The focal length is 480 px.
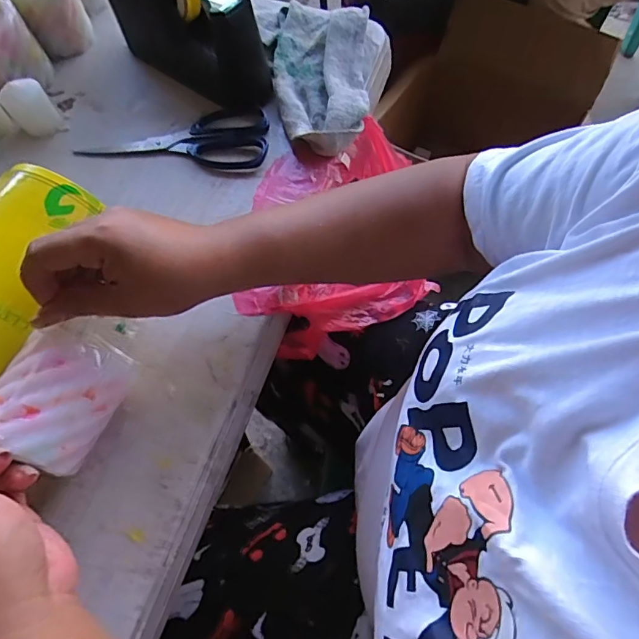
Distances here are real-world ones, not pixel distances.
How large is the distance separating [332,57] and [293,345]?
0.990 ft

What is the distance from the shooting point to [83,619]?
0.843ft

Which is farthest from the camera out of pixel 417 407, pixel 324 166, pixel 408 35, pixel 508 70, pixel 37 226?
pixel 408 35

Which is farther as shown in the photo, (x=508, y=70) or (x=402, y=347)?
(x=508, y=70)

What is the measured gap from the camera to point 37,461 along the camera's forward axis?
0.301 m

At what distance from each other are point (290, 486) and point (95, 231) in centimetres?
86.6

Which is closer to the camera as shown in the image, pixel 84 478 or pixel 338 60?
pixel 84 478

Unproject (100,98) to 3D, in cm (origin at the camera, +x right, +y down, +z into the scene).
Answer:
(-22.6, -23.2, 51.2)

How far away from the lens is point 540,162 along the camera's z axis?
285 millimetres

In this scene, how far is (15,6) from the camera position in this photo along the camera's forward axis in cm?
47.6

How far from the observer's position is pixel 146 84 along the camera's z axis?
522 mm

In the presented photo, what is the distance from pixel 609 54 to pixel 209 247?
1211 mm

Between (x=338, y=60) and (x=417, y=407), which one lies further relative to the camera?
(x=338, y=60)

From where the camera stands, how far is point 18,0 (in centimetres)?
48.5

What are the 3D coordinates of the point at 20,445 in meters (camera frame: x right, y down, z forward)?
(-0.166, 0.069, 0.294)

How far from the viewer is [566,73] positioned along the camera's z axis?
1142 mm

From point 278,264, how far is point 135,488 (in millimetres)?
177

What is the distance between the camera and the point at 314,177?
0.445 metres

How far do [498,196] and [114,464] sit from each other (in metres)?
0.315

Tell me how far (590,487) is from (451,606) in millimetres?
82

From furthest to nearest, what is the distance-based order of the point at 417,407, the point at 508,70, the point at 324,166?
1. the point at 508,70
2. the point at 324,166
3. the point at 417,407

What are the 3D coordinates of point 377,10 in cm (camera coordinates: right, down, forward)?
(16.5, -87.1, 128.6)

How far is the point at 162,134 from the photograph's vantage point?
18.87 inches
